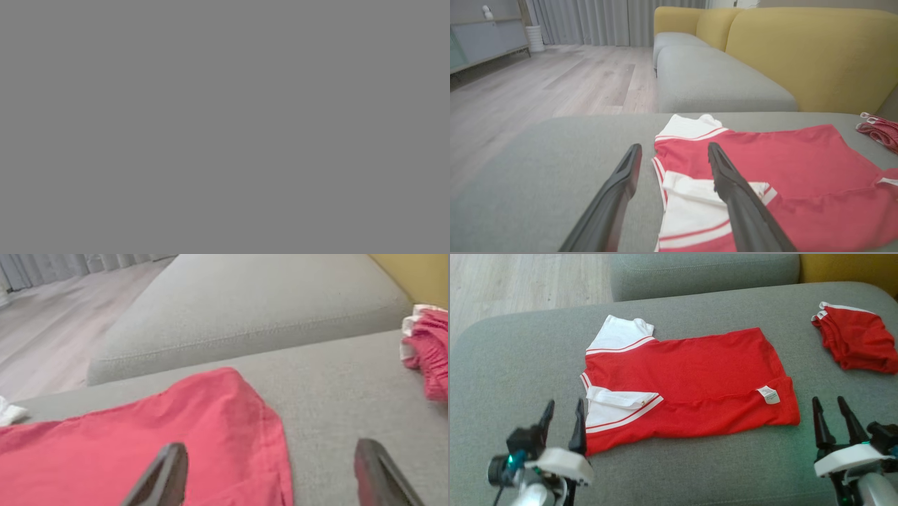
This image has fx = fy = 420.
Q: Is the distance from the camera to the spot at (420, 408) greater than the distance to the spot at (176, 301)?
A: no
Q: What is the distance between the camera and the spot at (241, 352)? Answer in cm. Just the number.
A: 65.7
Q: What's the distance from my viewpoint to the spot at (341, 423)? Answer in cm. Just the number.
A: 28.7
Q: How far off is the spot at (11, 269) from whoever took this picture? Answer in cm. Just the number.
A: 414.4
